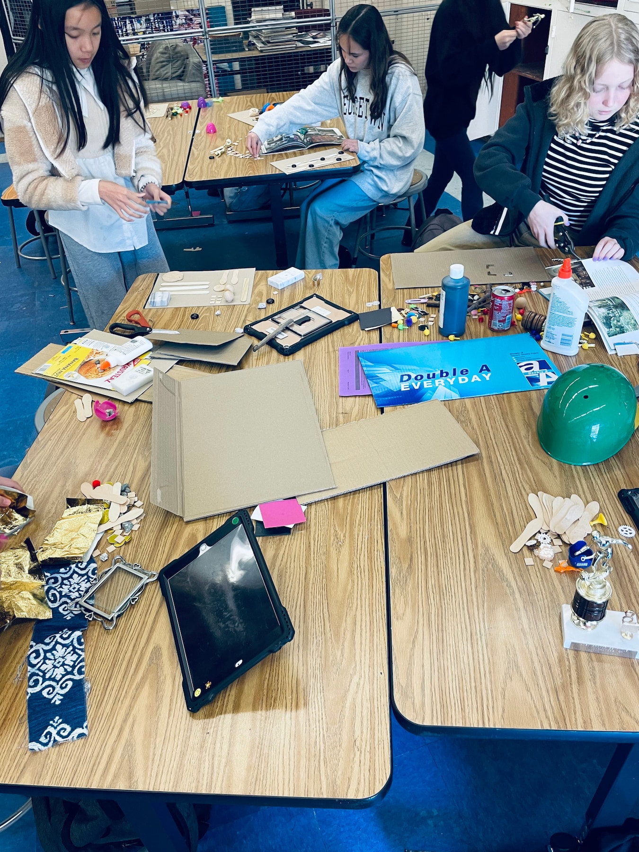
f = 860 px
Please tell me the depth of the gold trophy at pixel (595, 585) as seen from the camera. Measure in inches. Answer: It's roughly 45.4 in from the lens.
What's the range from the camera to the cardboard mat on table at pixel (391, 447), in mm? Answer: That's 1488 mm.
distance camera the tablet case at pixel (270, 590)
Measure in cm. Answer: 120.3 cm.
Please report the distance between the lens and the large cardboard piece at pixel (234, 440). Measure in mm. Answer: That's 1503 mm.
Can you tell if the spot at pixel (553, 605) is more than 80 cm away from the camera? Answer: Yes
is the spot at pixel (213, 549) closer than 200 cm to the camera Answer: Yes
